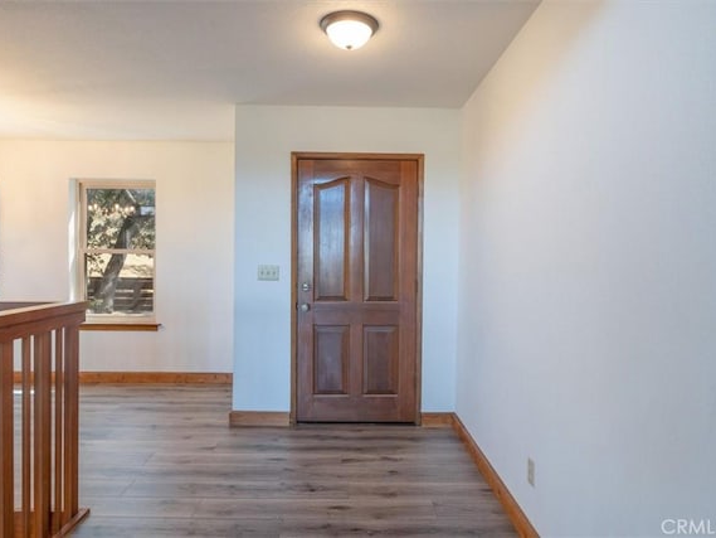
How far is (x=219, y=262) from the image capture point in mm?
4322

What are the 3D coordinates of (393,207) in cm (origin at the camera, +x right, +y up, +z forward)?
(26, 46, 332)

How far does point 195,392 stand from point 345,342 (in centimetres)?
166

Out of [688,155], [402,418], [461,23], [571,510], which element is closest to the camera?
[688,155]

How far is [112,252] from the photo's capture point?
441cm

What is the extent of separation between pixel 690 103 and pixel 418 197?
2.29 meters

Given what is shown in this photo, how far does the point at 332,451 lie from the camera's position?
9.37 ft

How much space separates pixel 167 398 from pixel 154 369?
592 mm

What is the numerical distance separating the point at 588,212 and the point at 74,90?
314 centimetres

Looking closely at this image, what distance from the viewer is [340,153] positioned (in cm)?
326

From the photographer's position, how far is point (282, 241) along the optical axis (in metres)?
3.25

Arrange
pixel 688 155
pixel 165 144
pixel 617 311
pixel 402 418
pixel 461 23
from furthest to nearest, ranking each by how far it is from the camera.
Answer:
1. pixel 165 144
2. pixel 402 418
3. pixel 461 23
4. pixel 617 311
5. pixel 688 155

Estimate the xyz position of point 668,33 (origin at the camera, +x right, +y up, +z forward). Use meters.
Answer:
(0.77, 0.58, 1.12)

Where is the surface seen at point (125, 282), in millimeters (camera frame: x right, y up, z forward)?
(-2305, -137, 4438)

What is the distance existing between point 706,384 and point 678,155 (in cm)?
53

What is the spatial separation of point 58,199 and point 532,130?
14.1ft

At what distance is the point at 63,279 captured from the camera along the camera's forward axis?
4296mm

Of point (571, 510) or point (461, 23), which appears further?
point (461, 23)

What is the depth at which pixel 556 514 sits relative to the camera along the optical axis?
1699 millimetres

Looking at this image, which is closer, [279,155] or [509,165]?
[509,165]

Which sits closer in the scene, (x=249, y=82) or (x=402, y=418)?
(x=249, y=82)

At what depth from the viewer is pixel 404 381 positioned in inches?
133

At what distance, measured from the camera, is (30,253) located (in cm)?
428
